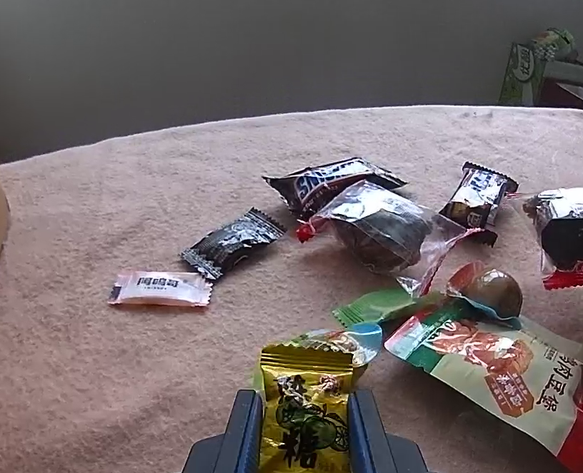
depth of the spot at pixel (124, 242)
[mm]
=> 228
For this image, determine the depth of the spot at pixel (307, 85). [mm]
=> 817
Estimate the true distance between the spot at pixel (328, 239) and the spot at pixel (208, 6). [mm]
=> 614
